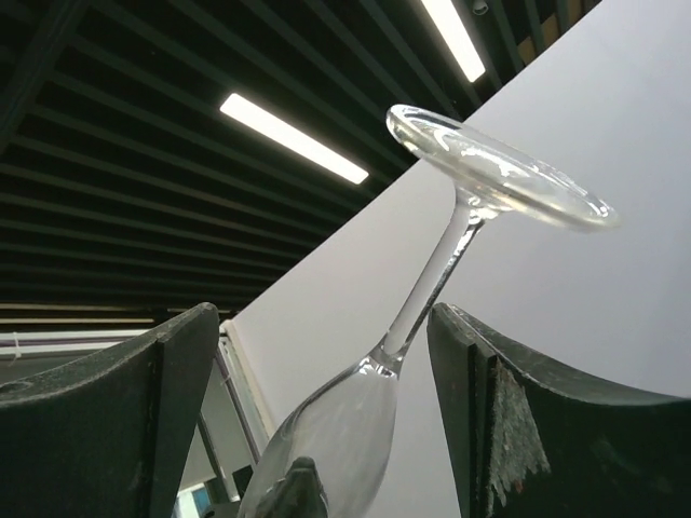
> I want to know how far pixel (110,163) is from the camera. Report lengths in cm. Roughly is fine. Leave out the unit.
180
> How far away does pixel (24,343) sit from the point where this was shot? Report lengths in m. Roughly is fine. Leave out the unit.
0.54
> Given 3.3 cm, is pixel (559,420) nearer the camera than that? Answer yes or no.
No.
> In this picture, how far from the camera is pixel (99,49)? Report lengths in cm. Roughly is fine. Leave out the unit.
138
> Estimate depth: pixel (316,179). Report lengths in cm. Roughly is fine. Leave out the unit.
255
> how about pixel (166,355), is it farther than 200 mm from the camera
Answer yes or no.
No.
